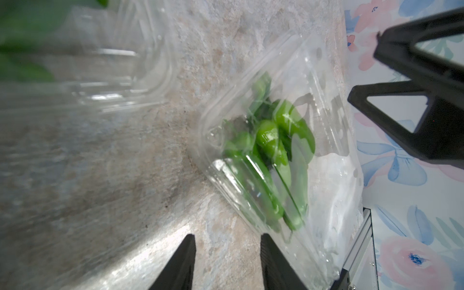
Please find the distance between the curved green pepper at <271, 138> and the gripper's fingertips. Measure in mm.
77
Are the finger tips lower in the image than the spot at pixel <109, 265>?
no
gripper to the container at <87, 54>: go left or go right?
left
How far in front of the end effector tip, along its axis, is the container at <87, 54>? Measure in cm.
4.2
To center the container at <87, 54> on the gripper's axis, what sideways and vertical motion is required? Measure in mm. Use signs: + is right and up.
-80, 91
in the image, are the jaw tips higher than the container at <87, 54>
no
